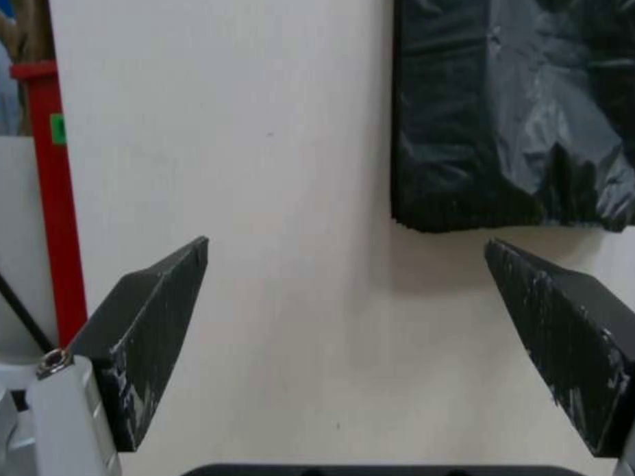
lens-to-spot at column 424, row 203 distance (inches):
14.1
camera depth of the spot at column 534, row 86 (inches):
13.7
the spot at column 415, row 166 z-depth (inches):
13.8
